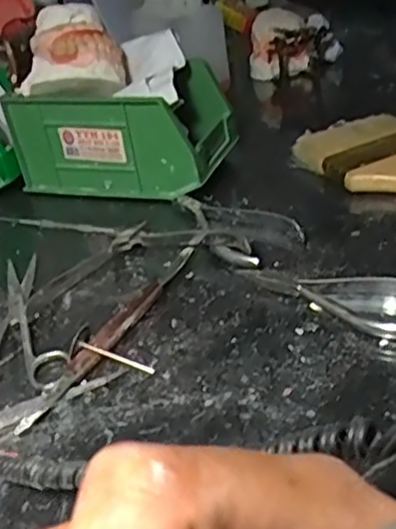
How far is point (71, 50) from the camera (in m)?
0.499
